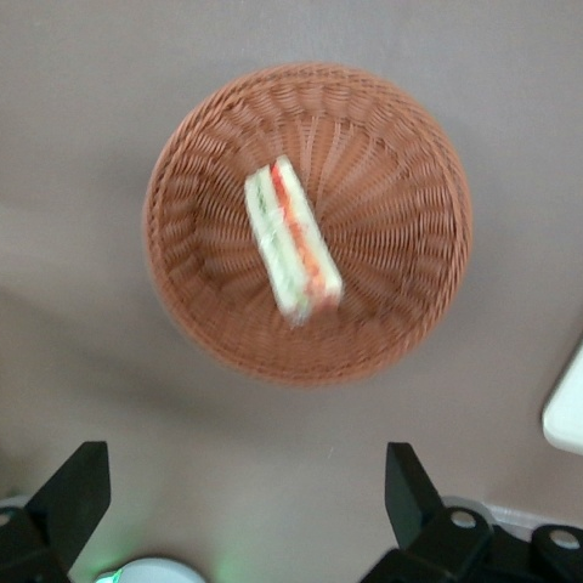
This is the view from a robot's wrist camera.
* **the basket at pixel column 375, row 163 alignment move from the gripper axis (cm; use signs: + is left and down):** [-9.7, -13.0]
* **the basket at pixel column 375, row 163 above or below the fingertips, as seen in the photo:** above
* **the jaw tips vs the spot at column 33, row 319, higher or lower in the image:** lower
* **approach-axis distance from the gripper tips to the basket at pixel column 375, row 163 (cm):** 30.0
